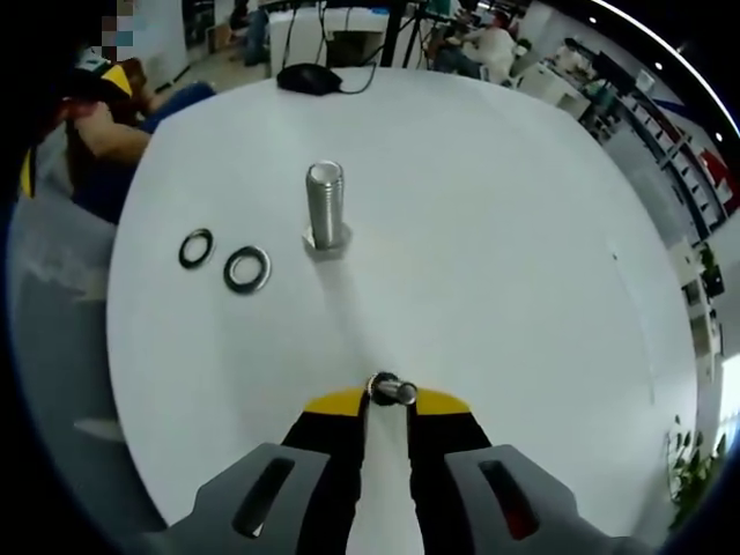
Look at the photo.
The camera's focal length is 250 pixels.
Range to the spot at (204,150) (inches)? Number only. 7.7
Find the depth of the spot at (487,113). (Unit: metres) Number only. 0.313
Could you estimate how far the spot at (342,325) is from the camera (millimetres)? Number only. 149
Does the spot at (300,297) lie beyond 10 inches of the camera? No
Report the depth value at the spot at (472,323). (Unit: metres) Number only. 0.162
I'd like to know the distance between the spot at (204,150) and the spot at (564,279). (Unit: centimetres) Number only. 41.2
